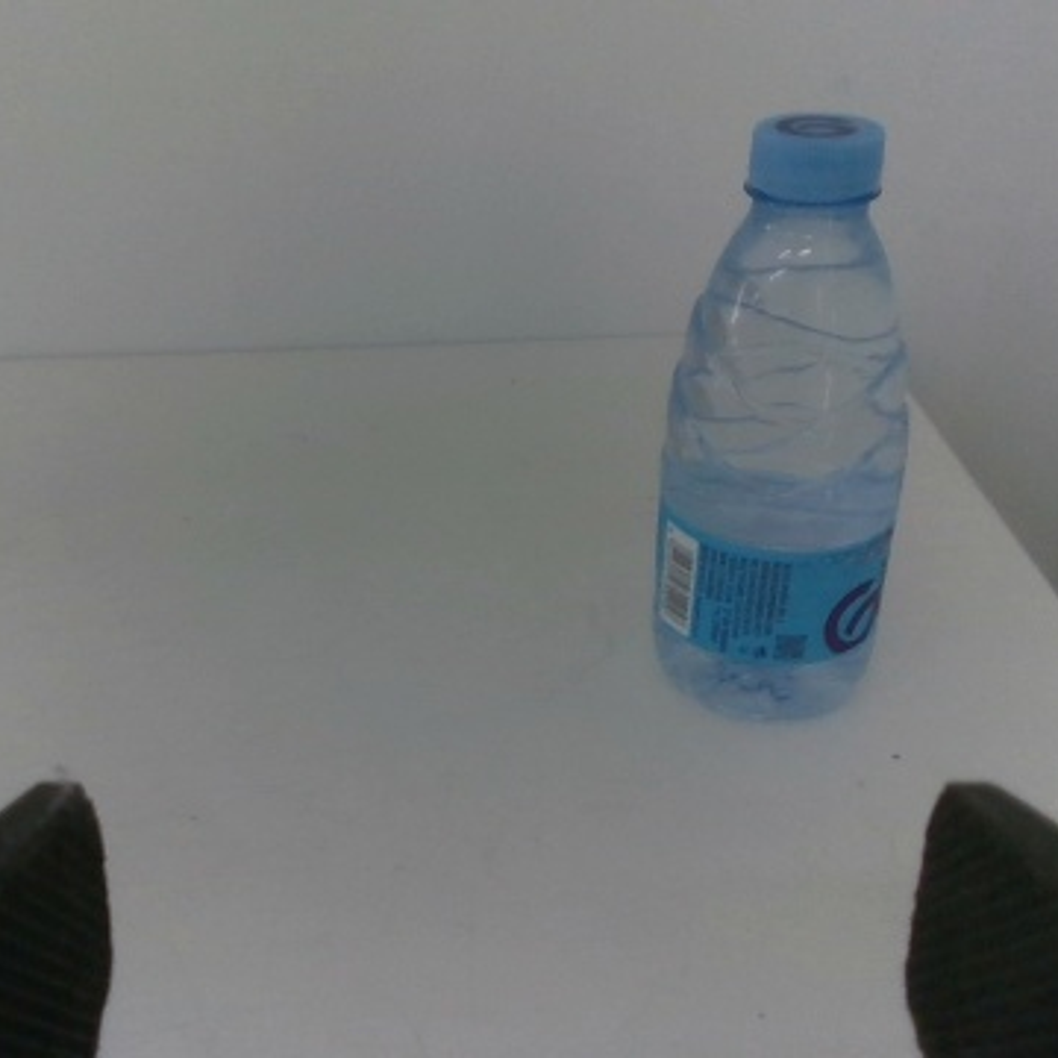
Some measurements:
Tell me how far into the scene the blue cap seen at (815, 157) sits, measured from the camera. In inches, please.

Roughly 12.2in.

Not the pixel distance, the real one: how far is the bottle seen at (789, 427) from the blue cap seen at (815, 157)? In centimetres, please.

Roughly 6.9cm.

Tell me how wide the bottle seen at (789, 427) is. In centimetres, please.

Roughly 6.2cm.

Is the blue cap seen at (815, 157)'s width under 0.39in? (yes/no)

No.

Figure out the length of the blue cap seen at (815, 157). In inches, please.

Roughly 1.2in.

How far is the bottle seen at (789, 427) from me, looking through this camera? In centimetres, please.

Roughly 34.4cm.

